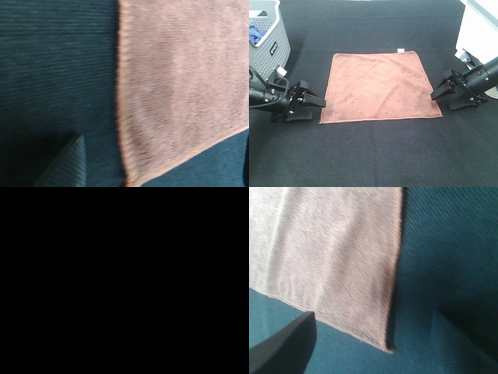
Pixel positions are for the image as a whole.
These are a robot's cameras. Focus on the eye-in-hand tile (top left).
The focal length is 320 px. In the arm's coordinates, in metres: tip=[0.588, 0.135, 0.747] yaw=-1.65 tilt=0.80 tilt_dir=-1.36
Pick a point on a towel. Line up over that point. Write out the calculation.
Towel: at (217, 39)
Spot straight below the gripper: (120, 137)
Gap right in the image ≈ 0.077 m
Gap up in the image ≈ 0.039 m
Image right, in the arm's axes = (cos(yaw), sin(yaw)) = (cos(-1.65), sin(-1.65)) = (-0.079, -0.997)
Image up, in the arm's axes = (-sin(yaw), cos(yaw)) = (0.997, -0.079)
Move = gap right × image right + gap up × image up = 0.077 × (-0.079, -0.997) + 0.039 × (0.997, -0.079) = (0.033, -0.080) m
Goal = tip + move = (0.588, 0.135) + (0.033, -0.080) = (0.621, 0.055) m
Distance to move = √(0.033² + (-0.080)²) = 0.087 m
Lined up to begin with (within 0.02 m)? 0.087 ≥ 0.02, so no
